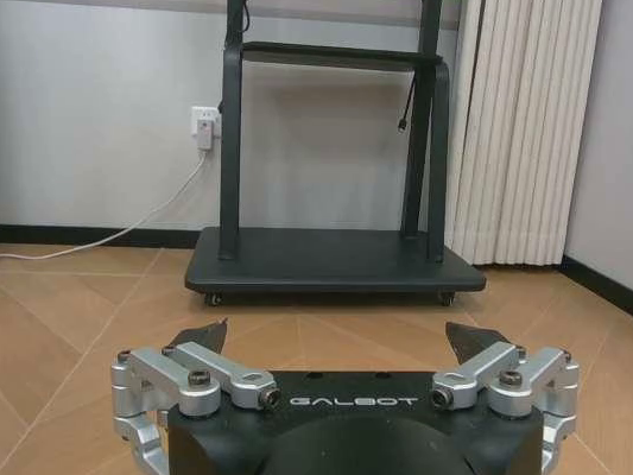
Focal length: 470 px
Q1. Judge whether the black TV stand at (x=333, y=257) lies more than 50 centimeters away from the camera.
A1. yes

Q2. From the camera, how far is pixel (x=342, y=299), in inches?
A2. The depth is 44.5 inches.

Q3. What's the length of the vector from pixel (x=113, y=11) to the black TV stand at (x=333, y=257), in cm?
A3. About 89.9 centimeters, straight-line.

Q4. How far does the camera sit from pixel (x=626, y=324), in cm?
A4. Roughly 109.0 centimeters.

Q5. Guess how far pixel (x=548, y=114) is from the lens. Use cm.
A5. Estimated at 127.0 centimeters.

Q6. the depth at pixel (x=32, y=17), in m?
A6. Roughly 1.227 meters.

